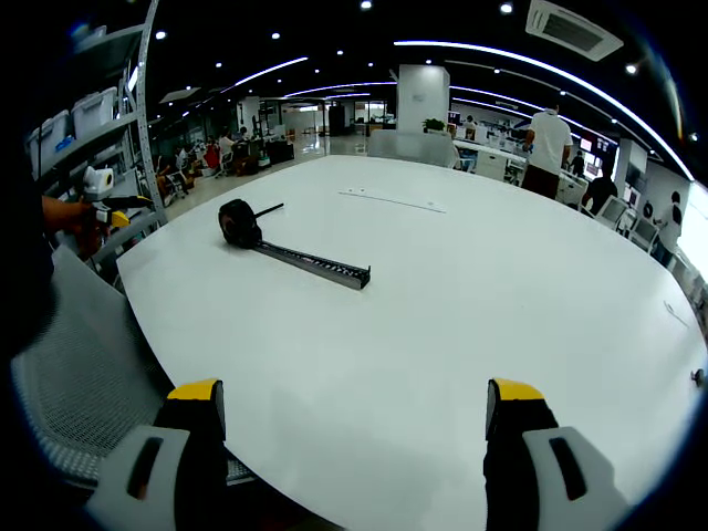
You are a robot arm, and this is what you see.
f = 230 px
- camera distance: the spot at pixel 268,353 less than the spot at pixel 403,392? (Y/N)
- N
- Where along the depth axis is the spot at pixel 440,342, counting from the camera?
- The spot at pixel 440,342 sits about 23.9 cm away.
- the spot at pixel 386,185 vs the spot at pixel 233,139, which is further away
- The spot at pixel 233,139, I'd say.
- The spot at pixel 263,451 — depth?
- I'd say 14.4 cm.
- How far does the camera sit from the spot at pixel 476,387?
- Maybe 19.1 cm.
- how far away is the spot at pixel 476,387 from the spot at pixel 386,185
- Estimated: 64.1 cm.
